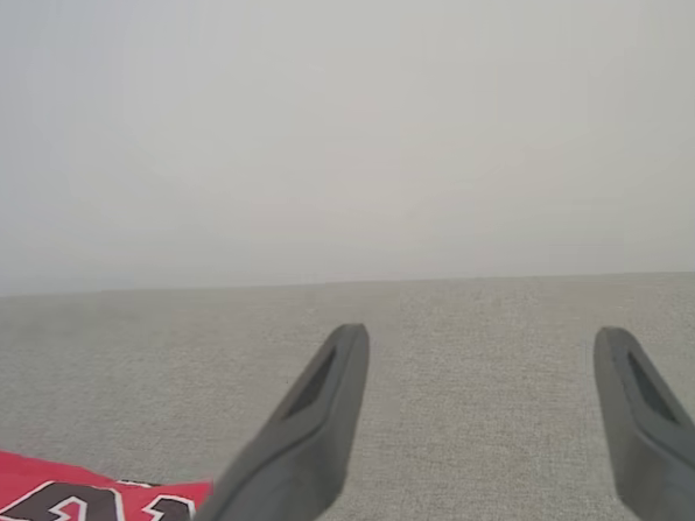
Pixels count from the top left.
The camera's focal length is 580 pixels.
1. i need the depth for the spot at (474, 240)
Approx. 63.5 cm.
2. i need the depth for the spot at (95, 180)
Approx. 72.7 cm.
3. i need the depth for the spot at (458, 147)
Approx. 59.1 cm.
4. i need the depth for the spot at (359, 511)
Approx. 28.0 cm.
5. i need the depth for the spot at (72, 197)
Approx. 74.6 cm.
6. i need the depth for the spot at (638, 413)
Approx. 7.8 cm.
